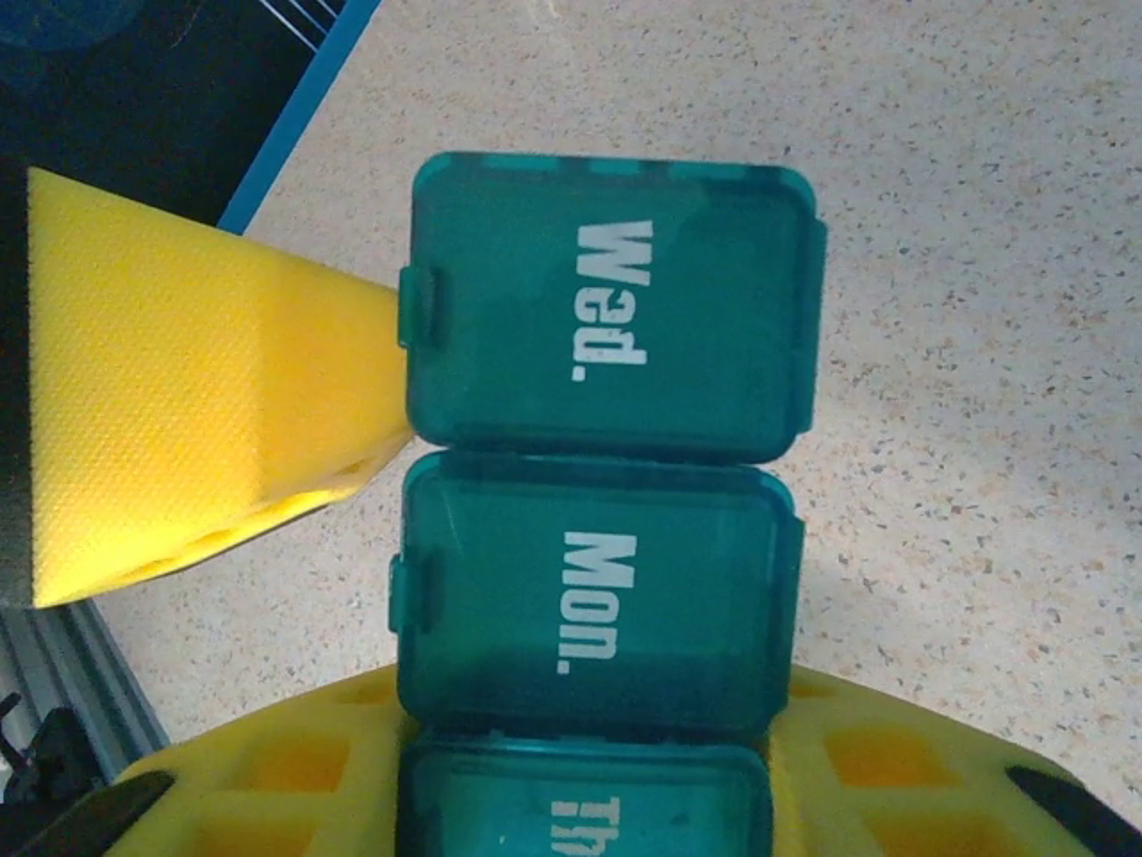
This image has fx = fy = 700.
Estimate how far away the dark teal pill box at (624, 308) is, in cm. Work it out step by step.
Physical span ≈ 4.0 cm
Edge pixels: (399, 298), (818, 317)
Apparent span = √((818 - 399)² + (317 - 298)²) = 419 px
Distance = focal length × physical span / apparent span = 700 × 4.0 / 419 = 6.7 cm
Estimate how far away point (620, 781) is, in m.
0.069
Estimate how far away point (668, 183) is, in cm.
6.5
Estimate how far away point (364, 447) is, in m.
0.080
